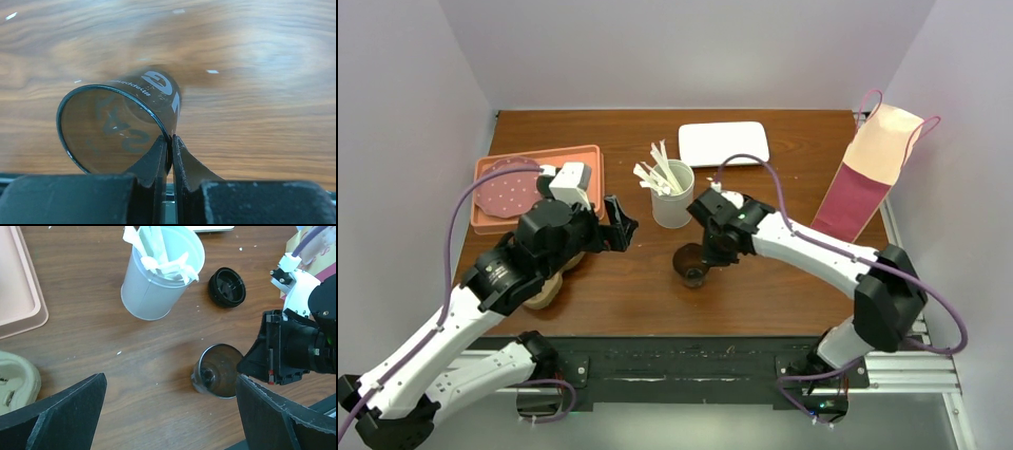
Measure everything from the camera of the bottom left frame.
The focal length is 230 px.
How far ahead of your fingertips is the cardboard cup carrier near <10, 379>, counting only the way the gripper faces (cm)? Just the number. 9.0
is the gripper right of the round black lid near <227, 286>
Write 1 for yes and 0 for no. 0
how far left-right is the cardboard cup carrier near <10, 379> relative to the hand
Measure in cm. 23.0 to the left
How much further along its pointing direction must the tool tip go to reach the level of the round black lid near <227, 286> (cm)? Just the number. 36.7
